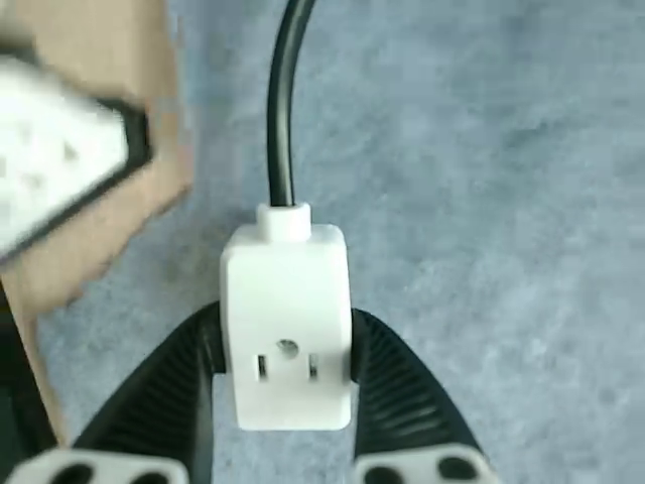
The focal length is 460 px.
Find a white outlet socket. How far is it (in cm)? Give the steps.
Position in the image: (287, 323)
Edge pixels: (285, 208), (285, 430)
Size in the image = 430 - 208 = 222 px
True size ~ 5.7 cm
Depth = focal length * true size / size in the image = 460 * 5.7 / 222 = 11.8 cm
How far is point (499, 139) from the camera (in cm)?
13.0
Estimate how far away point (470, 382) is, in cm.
15.9
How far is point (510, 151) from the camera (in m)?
0.131
